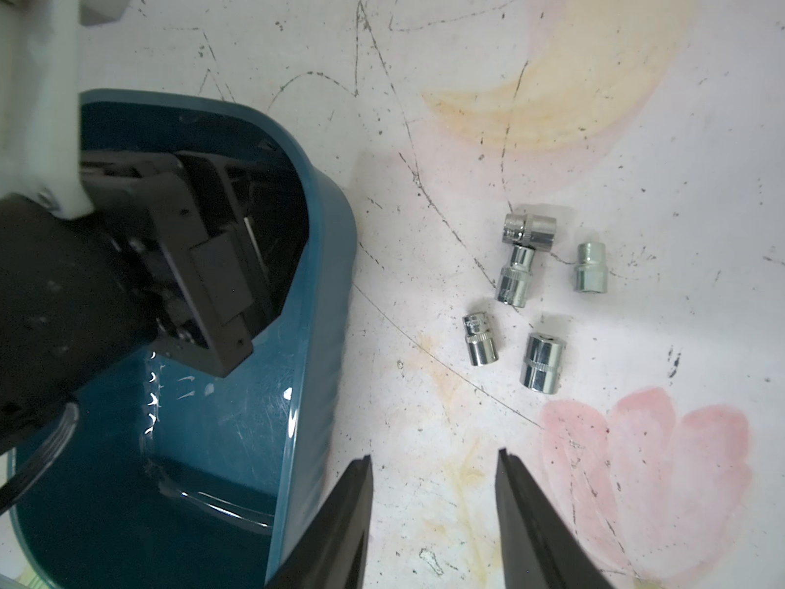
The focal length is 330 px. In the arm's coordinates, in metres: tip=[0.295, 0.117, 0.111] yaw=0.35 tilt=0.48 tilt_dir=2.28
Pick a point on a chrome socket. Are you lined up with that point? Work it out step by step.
Chrome socket: at (479, 338)
Where the gripper would land: (463, 379)
Offset right in the picture ~ 0.009 m
Offset up in the picture ~ 0.025 m
Picture right, in the arm's axes = (cos(yaw), sin(yaw)) = (cos(0.35), sin(0.35)) = (0.939, 0.343)
Picture up, in the arm's axes = (-sin(yaw), cos(yaw)) = (-0.343, 0.939)
Move = offset right * picture right + offset up * picture up = 0.009 * (0.939, 0.343) + 0.025 * (-0.343, 0.939) = (0.000, 0.027) m
Target = tip + move = (0.295, 0.117) + (0.000, 0.027) = (0.295, 0.144) m
Length of the move = sqrt(0.000**2 + 0.027**2) = 0.027 m
Lined up (within 0.02 m)? 0.027 >= 0.02, so no
